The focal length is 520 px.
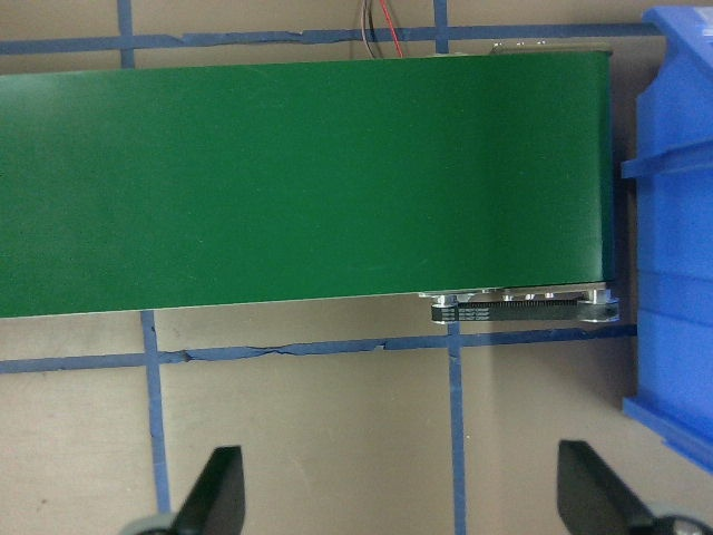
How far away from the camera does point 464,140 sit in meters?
0.336

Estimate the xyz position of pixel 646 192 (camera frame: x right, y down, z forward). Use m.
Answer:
(0.218, -0.057, 0.393)

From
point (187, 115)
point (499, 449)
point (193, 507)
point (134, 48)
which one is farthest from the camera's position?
point (499, 449)

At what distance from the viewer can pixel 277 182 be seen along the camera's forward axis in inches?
13.11

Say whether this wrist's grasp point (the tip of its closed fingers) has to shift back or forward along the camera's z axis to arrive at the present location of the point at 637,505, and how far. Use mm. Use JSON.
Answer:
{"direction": "back", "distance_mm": 49}

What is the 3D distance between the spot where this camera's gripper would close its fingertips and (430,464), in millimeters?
287

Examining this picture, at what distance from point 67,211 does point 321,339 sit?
0.199m

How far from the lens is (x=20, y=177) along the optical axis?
1.066 ft

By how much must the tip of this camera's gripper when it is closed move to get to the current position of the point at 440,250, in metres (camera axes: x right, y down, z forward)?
(0.042, -0.069, 0.178)

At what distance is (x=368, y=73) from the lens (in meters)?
0.329

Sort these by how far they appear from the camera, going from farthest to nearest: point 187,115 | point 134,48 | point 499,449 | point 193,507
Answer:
point 499,449
point 134,48
point 187,115
point 193,507

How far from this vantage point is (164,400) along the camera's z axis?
0.408 meters

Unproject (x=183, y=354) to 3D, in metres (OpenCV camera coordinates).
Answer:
(-0.138, 0.069, 0.406)

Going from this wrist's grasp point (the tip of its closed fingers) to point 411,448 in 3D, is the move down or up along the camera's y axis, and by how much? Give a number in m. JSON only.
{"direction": "down", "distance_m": 0.090}

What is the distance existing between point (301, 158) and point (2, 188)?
189 mm

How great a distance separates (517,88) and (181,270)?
0.806 feet

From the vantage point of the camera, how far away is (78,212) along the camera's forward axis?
1.076 ft

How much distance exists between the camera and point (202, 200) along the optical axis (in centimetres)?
33.1

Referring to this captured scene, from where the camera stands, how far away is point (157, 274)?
33.1 cm

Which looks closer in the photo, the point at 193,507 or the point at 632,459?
the point at 193,507

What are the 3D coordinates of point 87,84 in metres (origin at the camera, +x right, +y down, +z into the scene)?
(-0.169, -0.114, 0.322)

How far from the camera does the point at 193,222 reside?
33.2cm

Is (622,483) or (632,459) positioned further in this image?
(632,459)

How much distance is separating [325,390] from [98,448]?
18.5 cm

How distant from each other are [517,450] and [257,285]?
258 millimetres

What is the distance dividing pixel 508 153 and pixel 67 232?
0.287 m

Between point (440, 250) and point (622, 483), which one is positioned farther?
point (440, 250)
